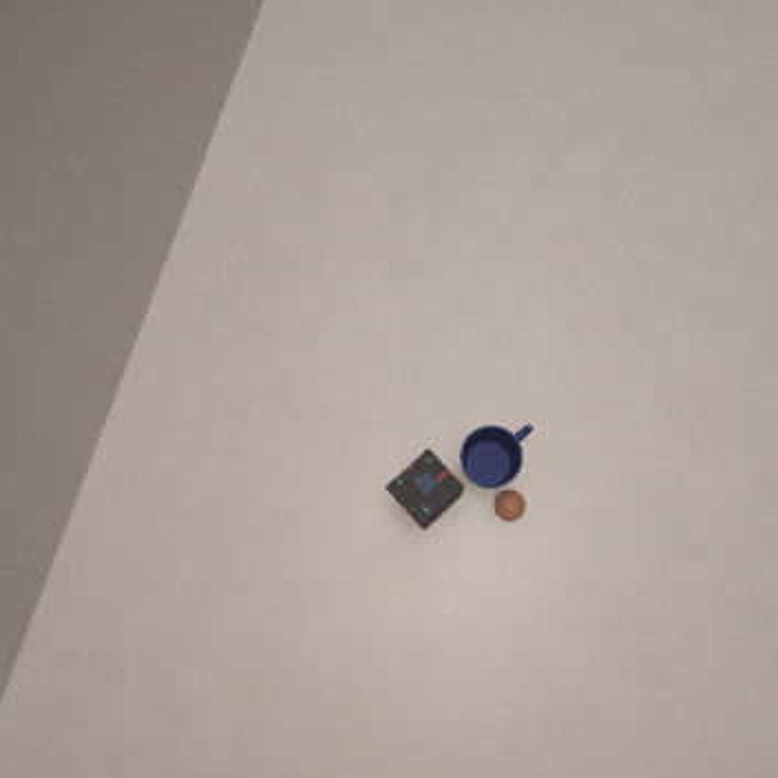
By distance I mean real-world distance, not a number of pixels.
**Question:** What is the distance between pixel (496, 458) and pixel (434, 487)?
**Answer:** 19 cm

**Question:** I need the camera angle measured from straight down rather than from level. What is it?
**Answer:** 13°

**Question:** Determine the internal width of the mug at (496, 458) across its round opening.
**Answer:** 7 cm

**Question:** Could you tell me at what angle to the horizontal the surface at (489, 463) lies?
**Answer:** 0°

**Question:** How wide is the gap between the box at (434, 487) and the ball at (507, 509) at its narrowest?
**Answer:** 4 cm

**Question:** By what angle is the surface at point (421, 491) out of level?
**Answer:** 0°

